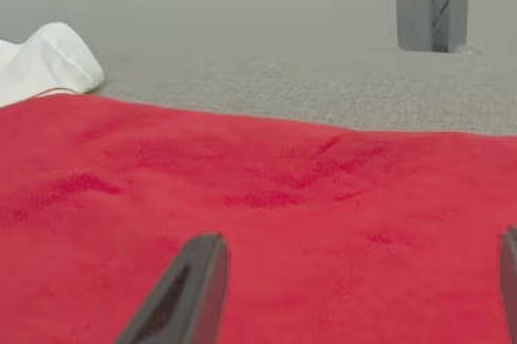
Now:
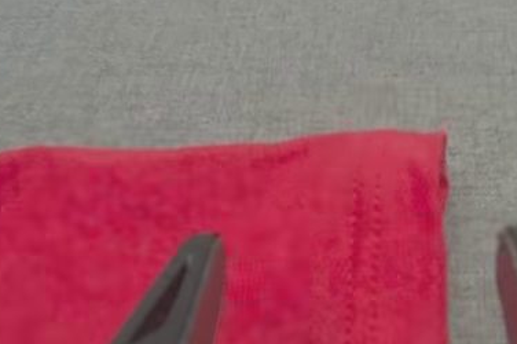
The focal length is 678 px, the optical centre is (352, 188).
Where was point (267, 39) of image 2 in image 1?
out of view
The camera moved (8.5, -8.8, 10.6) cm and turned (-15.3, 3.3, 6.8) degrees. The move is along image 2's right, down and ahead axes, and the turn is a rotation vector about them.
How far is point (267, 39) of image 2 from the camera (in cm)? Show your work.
In image 1: out of view, so can't triangulate
Depth by eye ≈ 19.1 cm
